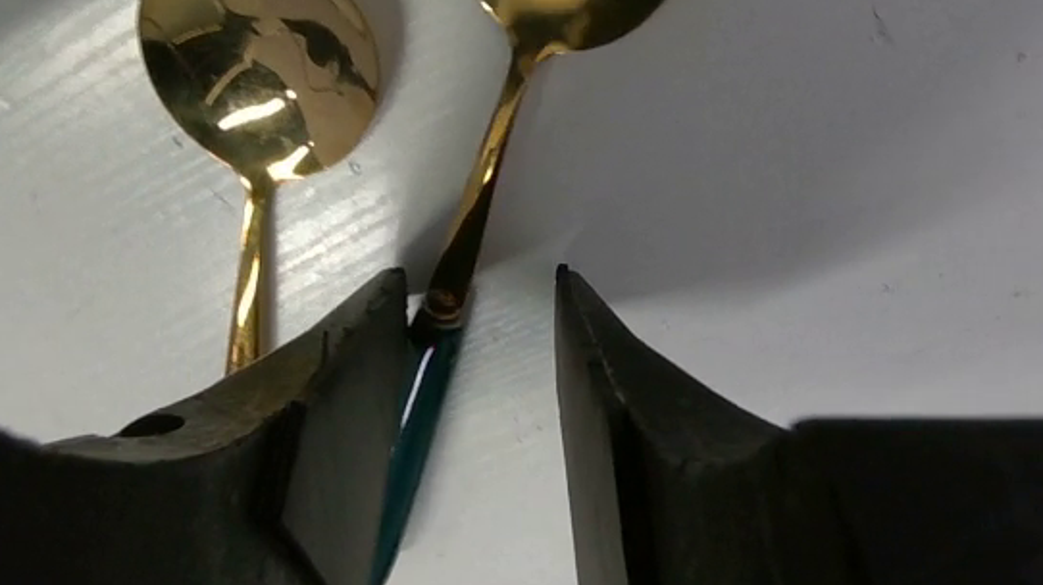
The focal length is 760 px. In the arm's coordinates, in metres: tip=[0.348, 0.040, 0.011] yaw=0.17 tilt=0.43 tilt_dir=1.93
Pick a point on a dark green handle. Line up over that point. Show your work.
Dark green handle: pixel (437, 345)
Where the gripper would land: (479, 290)
Offset right in the picture ≈ -0.008 m
Offset up in the picture ≈ -0.012 m
Picture right, in the arm's axes = (cos(yaw), sin(yaw)) = (cos(0.17), sin(0.17)) = (0.986, 0.169)
Picture up, in the arm's axes = (-sin(yaw), cos(yaw)) = (-0.169, 0.986)
Move = offset right · picture right + offset up · picture up = -0.008 · (0.986, 0.169) + (-0.012) · (-0.169, 0.986) = (-0.006, -0.013) m
New position = tip + move = (0.348, 0.040) + (-0.006, -0.013) = (0.342, 0.027) m
Length of the move = √((-0.006)² + (-0.013)²) = 0.014 m
Lined up before the move (within 0.02 m)? 0.014 < 0.02, so yes
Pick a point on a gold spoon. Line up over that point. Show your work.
Gold spoon: pixel (262, 60)
Where the gripper would land: (479, 290)
Offset right in the picture ≈ -0.032 m
Offset up in the picture ≈ 0.049 m
Picture right, in the arm's axes = (cos(yaw), sin(yaw)) = (cos(0.17), sin(0.17)) = (0.986, 0.169)
Picture up, in the arm's axes = (-sin(yaw), cos(yaw)) = (-0.169, 0.986)
Move = offset right · picture right + offset up · picture up = -0.032 · (0.986, 0.169) + 0.049 · (-0.169, 0.986) = (-0.040, 0.043) m
New position = tip + move = (0.348, 0.040) + (-0.040, 0.043) = (0.308, 0.083) m
Length of the move = √((-0.040)² + 0.043²) = 0.059 m
Lined up before the move (within 0.02 m)? 0.059 ≥ 0.02, so no
